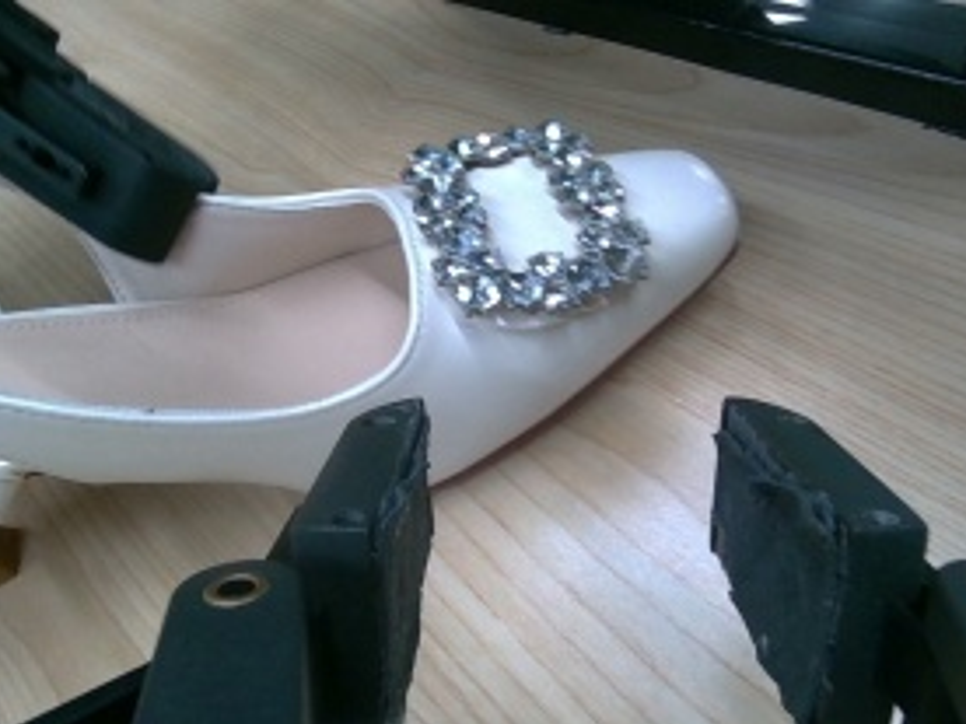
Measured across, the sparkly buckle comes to 40 millimeters.
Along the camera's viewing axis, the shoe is 182 millimeters out.
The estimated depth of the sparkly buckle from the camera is 147 millimeters.
